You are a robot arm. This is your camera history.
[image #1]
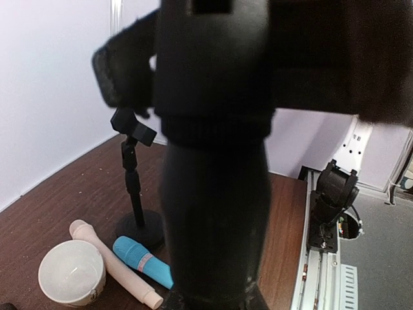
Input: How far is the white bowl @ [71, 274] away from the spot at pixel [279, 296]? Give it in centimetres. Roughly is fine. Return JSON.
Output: {"estimate_cm": 36}
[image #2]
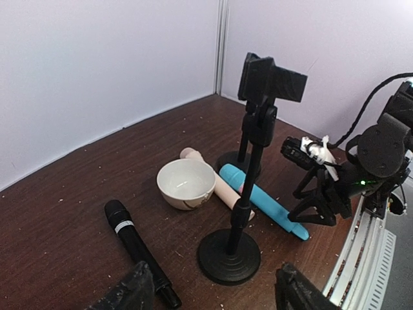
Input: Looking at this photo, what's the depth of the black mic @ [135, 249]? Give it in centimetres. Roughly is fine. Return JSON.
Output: {"estimate_cm": 32}
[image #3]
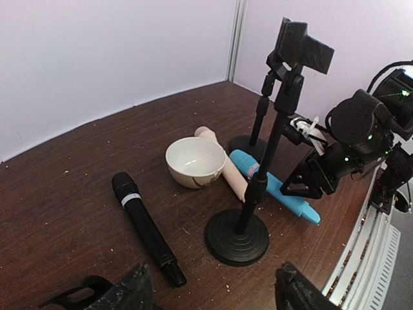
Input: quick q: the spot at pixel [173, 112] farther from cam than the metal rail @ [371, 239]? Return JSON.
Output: {"estimate": true}
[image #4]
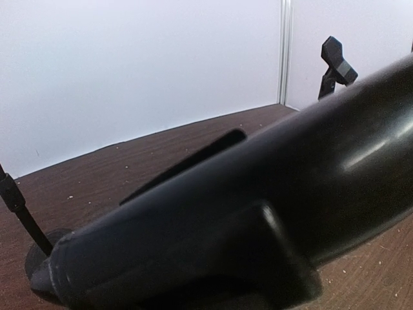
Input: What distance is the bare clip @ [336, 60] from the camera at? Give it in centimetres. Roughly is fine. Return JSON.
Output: {"estimate_cm": 25}
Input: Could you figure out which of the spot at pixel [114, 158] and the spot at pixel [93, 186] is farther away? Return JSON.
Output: {"estimate": "spot at pixel [114, 158]"}
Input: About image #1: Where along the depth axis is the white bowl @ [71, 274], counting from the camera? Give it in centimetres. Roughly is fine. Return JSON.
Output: {"estimate_cm": 29}
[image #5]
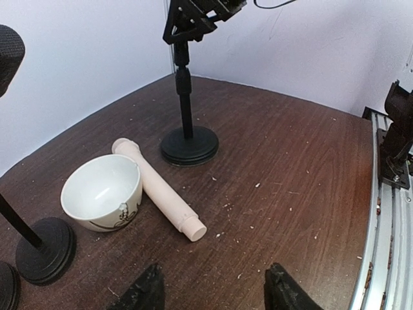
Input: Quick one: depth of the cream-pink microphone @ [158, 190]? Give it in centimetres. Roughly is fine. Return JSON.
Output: {"estimate_cm": 29}
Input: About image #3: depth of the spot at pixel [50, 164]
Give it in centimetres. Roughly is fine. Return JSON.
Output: {"estimate_cm": 43}
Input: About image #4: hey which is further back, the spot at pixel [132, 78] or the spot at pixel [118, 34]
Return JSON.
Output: {"estimate": "spot at pixel [132, 78]"}
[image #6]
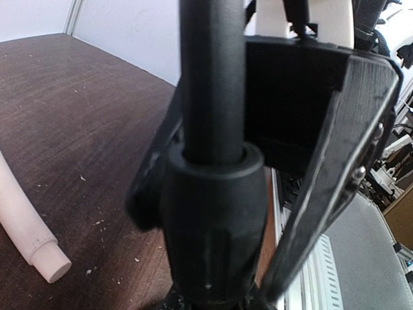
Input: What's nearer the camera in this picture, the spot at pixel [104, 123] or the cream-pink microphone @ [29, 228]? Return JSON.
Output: {"estimate": "cream-pink microphone @ [29, 228]"}
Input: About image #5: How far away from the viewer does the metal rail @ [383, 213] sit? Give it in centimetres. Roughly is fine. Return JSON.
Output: {"estimate_cm": 26}
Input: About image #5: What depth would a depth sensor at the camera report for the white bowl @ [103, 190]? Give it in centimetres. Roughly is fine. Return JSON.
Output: {"estimate_cm": 30}
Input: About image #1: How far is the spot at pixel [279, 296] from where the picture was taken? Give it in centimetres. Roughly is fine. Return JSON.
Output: {"estimate_cm": 31}
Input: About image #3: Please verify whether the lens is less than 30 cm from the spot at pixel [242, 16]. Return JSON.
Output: {"estimate": false}
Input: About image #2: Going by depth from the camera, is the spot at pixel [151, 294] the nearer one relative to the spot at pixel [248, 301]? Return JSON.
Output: {"estimate": true}
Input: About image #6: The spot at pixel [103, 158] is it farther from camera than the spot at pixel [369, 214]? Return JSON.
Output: {"estimate": false}
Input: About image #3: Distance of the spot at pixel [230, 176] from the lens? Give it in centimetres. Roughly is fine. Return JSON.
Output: {"estimate_cm": 44}
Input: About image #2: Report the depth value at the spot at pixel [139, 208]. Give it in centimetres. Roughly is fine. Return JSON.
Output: {"estimate_cm": 43}
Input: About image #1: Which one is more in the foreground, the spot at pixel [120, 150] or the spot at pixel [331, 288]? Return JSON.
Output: {"estimate": "spot at pixel [331, 288]"}
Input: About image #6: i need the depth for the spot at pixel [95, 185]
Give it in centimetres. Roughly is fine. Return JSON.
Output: {"estimate_cm": 21}
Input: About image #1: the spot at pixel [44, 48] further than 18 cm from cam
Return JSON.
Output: {"estimate": true}
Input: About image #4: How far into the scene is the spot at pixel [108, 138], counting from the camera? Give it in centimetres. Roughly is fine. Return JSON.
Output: {"estimate_cm": 55}
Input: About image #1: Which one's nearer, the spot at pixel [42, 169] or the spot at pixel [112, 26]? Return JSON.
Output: {"estimate": "spot at pixel [42, 169]"}
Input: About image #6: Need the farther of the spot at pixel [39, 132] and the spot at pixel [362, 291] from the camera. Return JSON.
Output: {"estimate": "spot at pixel [362, 291]"}
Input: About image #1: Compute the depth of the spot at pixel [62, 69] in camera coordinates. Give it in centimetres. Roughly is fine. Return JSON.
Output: {"estimate_cm": 52}
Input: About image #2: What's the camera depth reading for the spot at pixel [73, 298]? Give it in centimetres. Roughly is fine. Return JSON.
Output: {"estimate_cm": 26}
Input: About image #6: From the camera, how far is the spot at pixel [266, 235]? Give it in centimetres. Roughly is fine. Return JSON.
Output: {"estimate_cm": 28}
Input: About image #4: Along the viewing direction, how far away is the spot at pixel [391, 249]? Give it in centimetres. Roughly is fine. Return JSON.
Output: {"estimate_cm": 23}
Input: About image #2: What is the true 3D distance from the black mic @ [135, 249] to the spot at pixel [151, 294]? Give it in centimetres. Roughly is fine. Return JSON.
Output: {"estimate_cm": 27}
